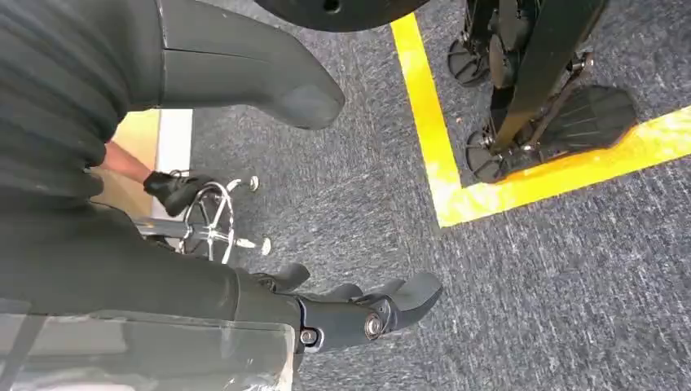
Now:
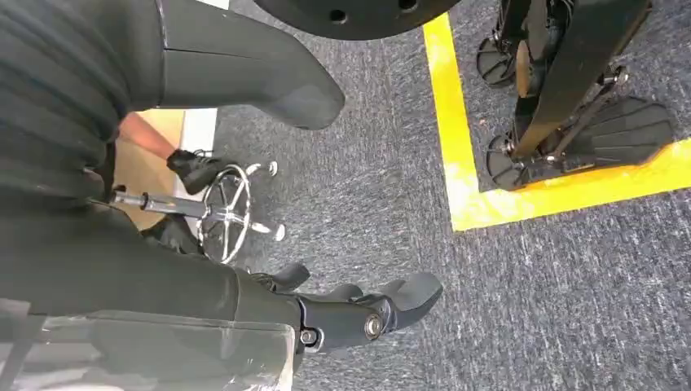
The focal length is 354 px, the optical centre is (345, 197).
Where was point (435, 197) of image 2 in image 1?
[419, 196]
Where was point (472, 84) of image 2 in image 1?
[445, 85]
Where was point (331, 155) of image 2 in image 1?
[312, 165]
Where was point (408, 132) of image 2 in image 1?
[387, 136]
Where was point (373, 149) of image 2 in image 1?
[354, 155]
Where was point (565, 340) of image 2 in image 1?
[558, 322]
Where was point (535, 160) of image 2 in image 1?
[513, 152]
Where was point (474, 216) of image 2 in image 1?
[459, 211]
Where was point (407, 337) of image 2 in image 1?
[404, 338]
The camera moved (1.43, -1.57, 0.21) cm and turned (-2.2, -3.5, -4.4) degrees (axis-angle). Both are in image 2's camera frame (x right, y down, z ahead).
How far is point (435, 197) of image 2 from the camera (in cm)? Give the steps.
In image 1: (419, 196)
Lens distortion: small
Without the rotation = (419, 196) rotated by (2.2, 3.5, 4.4) degrees = (442, 189)
Shift in y = 189 - 197 = -8 px, too small to triangulate
Depth ≈ 67.6 cm
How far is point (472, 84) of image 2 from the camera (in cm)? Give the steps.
In image 1: (445, 85)
Lens distortion: small
Without the rotation = (445, 85) rotated by (2.2, 3.5, 4.4) degrees = (479, 77)
Shift in x = 479 - 472 = 7 px, too small to triangulate
Depth ≈ 67.1 cm
